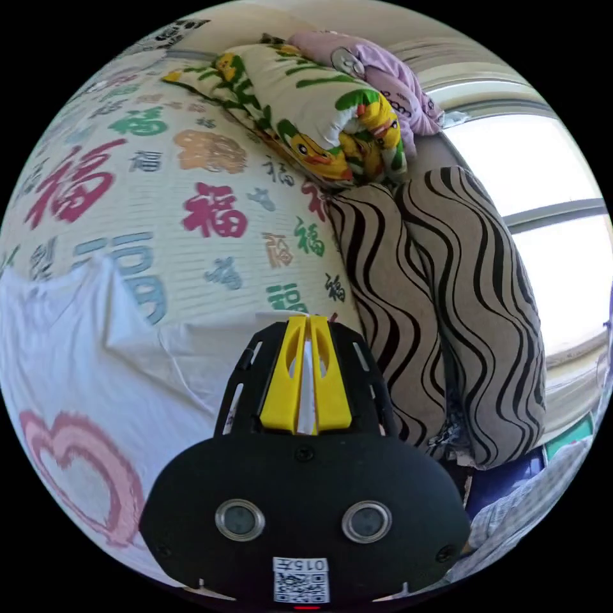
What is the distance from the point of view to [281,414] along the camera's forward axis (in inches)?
2.47

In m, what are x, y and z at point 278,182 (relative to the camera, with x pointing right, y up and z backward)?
(-0.088, 0.365, -0.420)

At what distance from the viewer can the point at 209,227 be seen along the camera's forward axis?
10.39 inches

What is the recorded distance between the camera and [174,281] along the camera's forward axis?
0.210 metres

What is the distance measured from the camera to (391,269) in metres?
0.497

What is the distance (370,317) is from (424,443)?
51.1 cm

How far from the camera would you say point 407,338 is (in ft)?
1.603

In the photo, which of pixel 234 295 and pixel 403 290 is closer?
pixel 234 295

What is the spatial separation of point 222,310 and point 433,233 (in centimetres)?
58.9

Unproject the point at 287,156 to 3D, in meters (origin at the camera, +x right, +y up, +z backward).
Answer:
(-0.075, 0.505, -0.443)

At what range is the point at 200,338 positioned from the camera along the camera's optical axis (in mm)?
211

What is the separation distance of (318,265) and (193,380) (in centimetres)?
39.2

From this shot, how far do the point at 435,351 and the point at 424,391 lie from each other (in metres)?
0.130

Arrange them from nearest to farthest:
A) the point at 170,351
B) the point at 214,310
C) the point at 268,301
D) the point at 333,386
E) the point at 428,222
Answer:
the point at 333,386 < the point at 170,351 < the point at 214,310 < the point at 268,301 < the point at 428,222

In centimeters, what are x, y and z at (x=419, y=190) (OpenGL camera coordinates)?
(35.5, 39.5, -43.4)

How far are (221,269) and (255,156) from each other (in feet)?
1.235

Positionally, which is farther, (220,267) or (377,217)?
(377,217)

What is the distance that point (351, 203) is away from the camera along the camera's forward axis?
0.520 metres

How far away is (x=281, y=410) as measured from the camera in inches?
2.53

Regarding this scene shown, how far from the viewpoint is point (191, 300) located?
22.6 cm

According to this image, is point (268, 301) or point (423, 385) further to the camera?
point (423, 385)

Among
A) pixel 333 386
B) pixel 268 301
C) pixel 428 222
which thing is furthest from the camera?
pixel 428 222

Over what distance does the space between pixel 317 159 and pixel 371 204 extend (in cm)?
22.0
